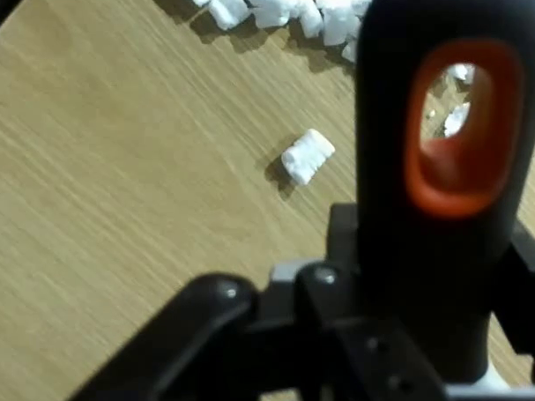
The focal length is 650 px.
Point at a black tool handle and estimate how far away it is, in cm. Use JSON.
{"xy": [459, 11], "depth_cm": 9.9}
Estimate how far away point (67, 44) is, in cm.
38.4
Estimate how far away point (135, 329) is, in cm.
40.0
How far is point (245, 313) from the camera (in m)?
0.114
